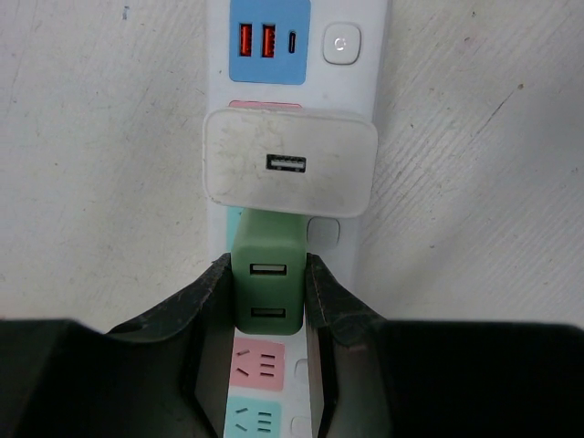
Prompt: length the white charger at (301,161) please
Measure in inches. Digits only.
Response: 2

